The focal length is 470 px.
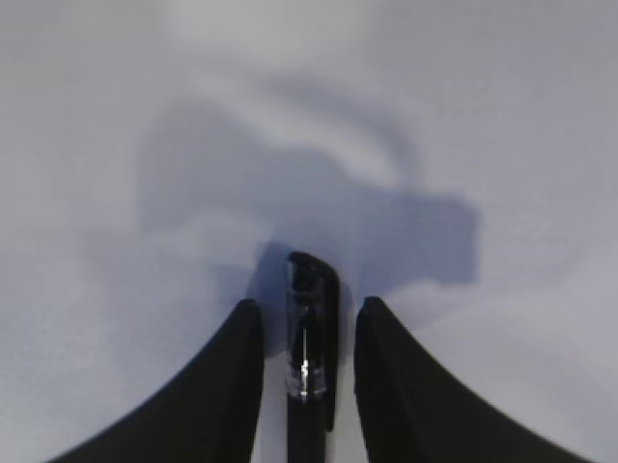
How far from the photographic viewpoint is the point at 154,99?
10.7 centimetres

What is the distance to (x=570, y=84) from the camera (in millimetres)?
112

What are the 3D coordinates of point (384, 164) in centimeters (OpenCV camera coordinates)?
(1.8, -1.2, 11.4)

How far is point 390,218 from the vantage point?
11.8cm

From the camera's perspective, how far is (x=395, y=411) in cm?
7.6

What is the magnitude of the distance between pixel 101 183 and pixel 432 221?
80 mm

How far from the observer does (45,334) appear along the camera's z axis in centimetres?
11.8

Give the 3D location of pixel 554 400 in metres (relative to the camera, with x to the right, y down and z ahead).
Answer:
(0.069, 0.053, 0.135)

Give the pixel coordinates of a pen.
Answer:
[311, 357]

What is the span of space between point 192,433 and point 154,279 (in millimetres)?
58

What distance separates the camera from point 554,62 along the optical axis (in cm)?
11.1

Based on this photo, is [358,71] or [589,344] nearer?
[358,71]

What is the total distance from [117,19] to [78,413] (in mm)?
98

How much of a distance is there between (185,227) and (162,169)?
15 mm

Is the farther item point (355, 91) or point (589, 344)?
point (589, 344)

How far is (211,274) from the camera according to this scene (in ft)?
0.386

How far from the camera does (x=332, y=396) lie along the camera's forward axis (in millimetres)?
124
